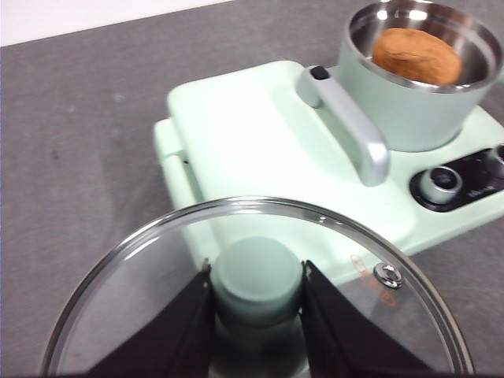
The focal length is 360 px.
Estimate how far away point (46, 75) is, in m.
0.54
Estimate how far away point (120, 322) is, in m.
0.15
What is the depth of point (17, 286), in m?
0.35
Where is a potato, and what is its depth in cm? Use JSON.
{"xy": [416, 56], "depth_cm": 35.6}
